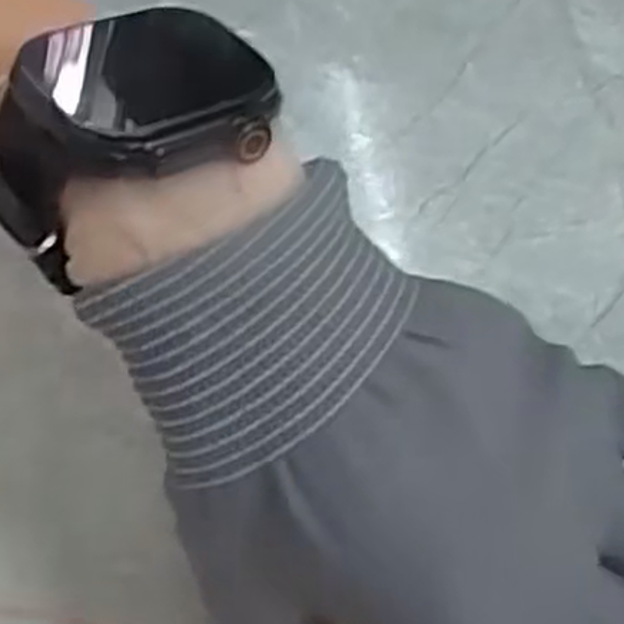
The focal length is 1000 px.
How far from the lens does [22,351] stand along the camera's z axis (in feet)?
1.038

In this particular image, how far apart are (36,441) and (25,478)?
0.011 meters

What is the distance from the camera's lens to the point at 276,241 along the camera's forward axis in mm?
194

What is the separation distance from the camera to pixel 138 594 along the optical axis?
0.298m

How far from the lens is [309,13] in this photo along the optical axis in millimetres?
346

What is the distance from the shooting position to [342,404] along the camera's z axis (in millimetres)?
193

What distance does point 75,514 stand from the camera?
306mm

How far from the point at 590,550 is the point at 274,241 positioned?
89 millimetres

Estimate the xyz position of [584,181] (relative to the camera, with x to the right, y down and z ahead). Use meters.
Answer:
(0.090, -0.043, 0.322)

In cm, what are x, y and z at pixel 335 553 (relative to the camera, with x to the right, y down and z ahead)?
(0.5, 4.5, 19.7)

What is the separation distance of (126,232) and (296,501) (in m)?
0.060

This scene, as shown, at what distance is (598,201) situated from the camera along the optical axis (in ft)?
1.050

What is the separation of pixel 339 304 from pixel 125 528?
135mm

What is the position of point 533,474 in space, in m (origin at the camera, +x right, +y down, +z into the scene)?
(0.045, 0.032, 0.205)

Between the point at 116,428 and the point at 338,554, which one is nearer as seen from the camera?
the point at 338,554

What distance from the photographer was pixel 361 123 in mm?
334

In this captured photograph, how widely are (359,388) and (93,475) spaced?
13.9cm

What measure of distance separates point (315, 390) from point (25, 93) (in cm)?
8.0

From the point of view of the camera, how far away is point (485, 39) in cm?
33.9
